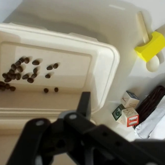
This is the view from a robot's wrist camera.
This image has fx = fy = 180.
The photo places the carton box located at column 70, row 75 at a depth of 0.385 m.
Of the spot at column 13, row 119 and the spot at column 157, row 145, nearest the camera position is the spot at column 157, row 145.
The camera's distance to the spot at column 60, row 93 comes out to 0.399 m.
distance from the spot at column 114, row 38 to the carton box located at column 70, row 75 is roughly 0.117 m
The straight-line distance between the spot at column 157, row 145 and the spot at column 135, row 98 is 0.350 m.
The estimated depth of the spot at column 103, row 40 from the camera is 0.369 m.
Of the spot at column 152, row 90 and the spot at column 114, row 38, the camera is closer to the spot at column 114, row 38.
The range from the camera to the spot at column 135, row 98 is 0.427 m.
